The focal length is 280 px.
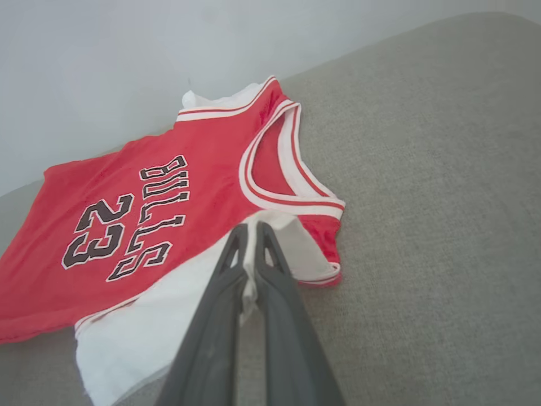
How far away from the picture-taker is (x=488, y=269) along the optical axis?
16.7 cm

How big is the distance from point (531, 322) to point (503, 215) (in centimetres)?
7.0

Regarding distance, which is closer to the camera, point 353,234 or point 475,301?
point 475,301

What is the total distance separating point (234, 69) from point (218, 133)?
25.8 cm

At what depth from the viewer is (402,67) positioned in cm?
31.7

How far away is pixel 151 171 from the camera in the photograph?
1.109 feet

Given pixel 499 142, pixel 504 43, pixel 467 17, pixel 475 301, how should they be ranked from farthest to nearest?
pixel 467 17
pixel 504 43
pixel 499 142
pixel 475 301

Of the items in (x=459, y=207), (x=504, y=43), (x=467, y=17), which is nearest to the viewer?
(x=459, y=207)

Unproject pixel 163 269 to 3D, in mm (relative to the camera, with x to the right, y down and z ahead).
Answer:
(-90, 56, 226)

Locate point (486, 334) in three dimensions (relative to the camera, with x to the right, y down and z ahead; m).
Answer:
(0.120, 0.073, 0.148)

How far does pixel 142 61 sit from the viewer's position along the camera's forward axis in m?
0.52

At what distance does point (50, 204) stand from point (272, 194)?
0.33m

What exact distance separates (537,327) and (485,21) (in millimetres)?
376

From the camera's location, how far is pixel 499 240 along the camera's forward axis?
0.575 ft

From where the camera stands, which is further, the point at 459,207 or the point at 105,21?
the point at 105,21

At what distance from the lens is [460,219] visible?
190mm

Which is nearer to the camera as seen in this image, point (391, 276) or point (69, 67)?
point (391, 276)

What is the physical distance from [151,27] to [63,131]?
317 millimetres

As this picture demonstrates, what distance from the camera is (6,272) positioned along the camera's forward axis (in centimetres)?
31.7

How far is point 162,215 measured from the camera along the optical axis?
278 millimetres

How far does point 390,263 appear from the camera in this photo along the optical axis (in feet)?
0.61

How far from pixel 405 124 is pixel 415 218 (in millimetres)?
101

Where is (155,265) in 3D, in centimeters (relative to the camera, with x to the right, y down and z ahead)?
(-9.9, 5.4, 23.3)
